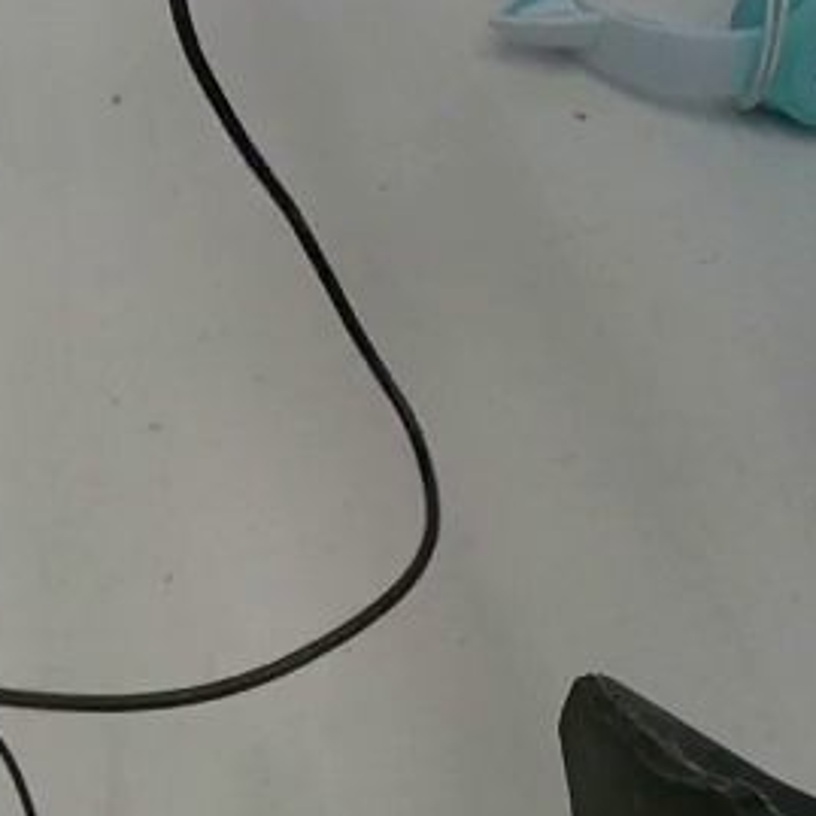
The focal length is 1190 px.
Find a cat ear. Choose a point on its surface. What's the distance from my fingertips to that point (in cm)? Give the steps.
Where the fingertips would meet: at (244, 705), depth ≈ 14.9 cm
Cat ear: at (547, 22), depth ≈ 54.4 cm
Ahead = object depth - fingertip depth = 54.4 - 14.9 = 39.5 cm
Right of the fingertips ≈ 12.2 cm
Down from the fingertips ≈ -27.0 cm
Distance = sqrt(ahead^2 + right^2 + down^2) = sqrt(39.5^2 + 12.2^2 + (-27.0)^2) = 49.4 cm
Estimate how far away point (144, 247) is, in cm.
49.0
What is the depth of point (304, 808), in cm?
35.5
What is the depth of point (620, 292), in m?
0.48
